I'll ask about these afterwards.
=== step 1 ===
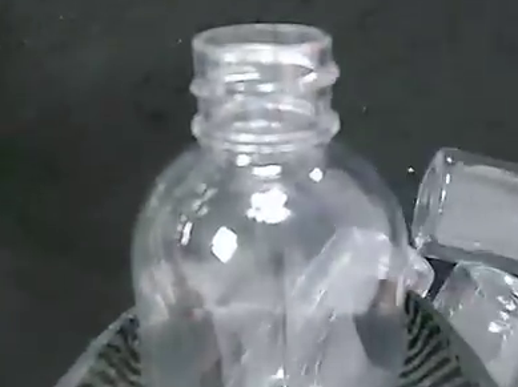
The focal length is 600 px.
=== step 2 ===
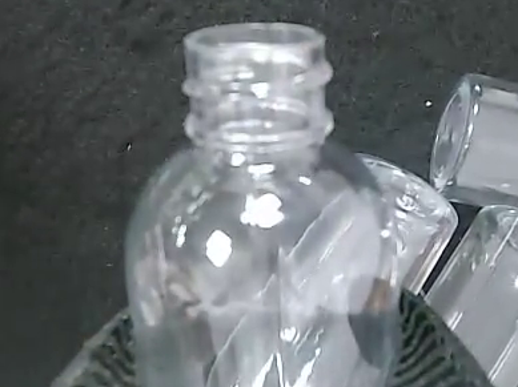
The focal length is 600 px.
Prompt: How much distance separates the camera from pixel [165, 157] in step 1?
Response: 25 centimeters

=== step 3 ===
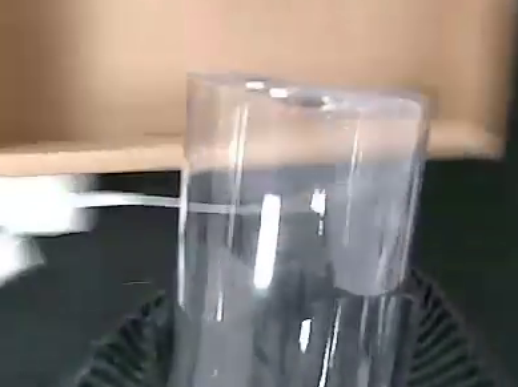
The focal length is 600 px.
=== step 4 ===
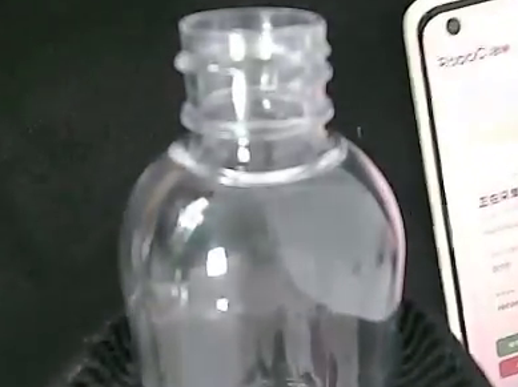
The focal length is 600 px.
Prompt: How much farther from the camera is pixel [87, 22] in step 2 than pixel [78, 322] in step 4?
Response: 3 centimeters

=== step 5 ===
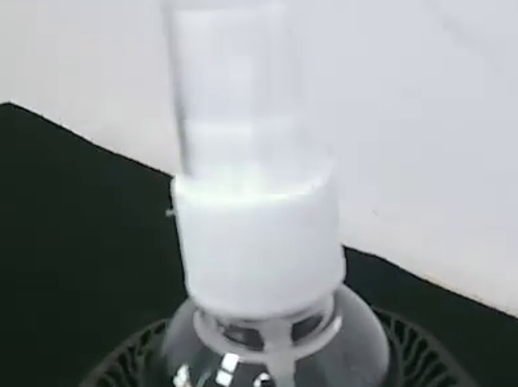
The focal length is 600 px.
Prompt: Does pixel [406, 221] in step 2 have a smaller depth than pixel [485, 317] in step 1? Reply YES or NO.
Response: YES

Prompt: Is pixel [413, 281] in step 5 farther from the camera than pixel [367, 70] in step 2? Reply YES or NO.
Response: YES

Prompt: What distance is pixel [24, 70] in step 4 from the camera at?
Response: 18 centimeters

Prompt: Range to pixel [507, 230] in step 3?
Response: 23 centimeters

